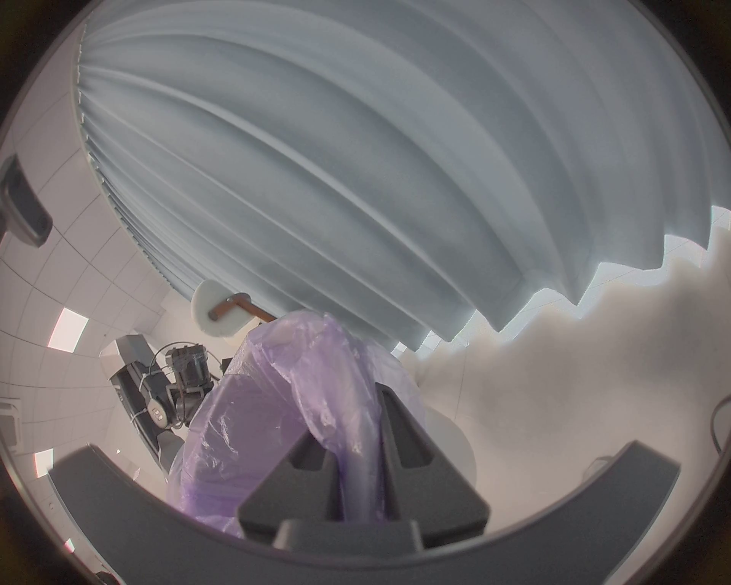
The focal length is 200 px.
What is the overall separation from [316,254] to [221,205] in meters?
0.363

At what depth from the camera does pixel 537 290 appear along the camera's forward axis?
0.421 metres

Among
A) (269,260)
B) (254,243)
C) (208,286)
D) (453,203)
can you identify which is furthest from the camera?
(269,260)

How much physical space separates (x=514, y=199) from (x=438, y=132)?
16.4 centimetres

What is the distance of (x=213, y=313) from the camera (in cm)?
39.8

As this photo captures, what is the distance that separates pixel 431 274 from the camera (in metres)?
0.531

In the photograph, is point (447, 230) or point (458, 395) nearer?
point (447, 230)

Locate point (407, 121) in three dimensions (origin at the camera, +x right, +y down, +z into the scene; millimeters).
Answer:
(71, -280, 255)

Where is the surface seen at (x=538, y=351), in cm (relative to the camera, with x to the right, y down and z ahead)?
(42.7, 14.4, 37.1)

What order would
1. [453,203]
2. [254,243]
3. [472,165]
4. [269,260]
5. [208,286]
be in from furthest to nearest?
1. [269,260]
2. [254,243]
3. [208,286]
4. [453,203]
5. [472,165]

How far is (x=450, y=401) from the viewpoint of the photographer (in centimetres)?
52.2

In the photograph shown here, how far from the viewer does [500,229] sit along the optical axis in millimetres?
346

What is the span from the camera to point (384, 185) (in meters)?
0.321

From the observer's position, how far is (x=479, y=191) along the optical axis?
0.307 meters

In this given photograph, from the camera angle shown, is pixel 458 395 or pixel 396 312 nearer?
pixel 458 395

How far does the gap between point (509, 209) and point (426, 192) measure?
0.524 ft

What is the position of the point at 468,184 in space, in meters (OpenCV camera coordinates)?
(0.189, -0.199, 0.306)

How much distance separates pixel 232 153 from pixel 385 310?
0.657 metres

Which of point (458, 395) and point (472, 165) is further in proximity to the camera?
point (458, 395)

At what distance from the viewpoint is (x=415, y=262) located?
51.3 cm

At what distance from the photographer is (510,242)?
14.09 inches

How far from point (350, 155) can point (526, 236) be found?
0.373 meters

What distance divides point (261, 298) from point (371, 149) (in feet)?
2.745
